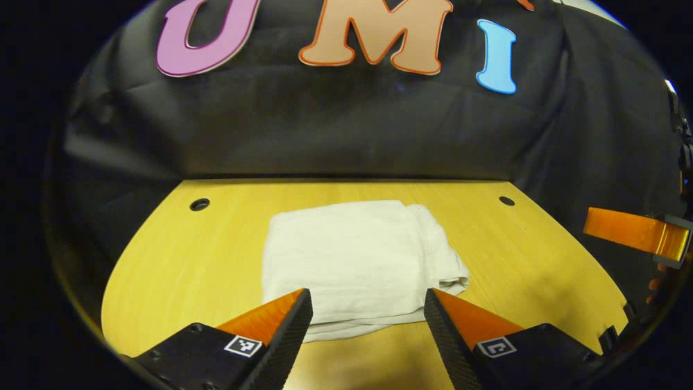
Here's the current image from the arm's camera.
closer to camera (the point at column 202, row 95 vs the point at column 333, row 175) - the point at column 202, row 95
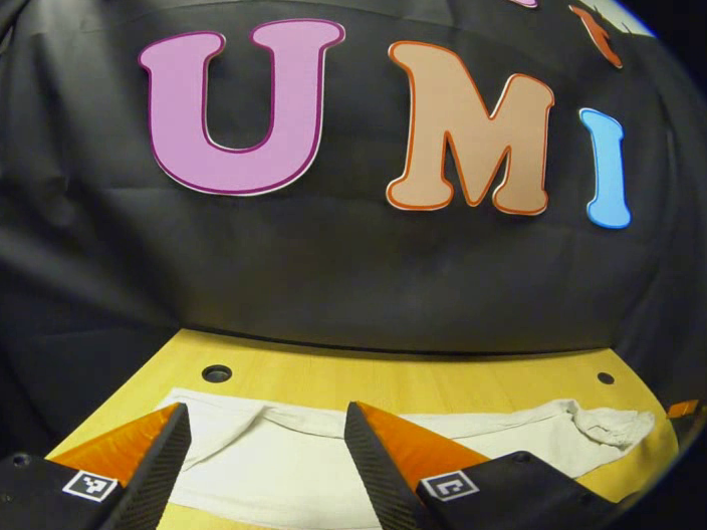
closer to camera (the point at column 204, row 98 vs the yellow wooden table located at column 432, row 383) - the point at column 204, row 98
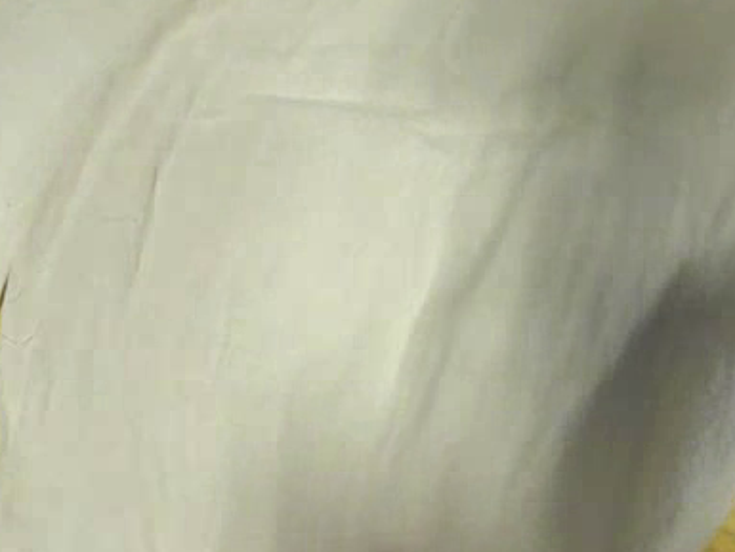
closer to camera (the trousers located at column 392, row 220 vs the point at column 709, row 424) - the point at column 709, row 424
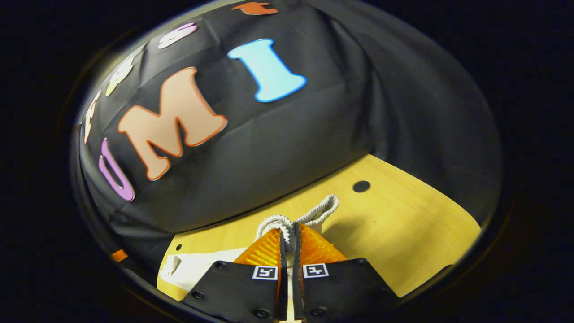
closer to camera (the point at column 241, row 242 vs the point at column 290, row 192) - the point at column 241, row 242
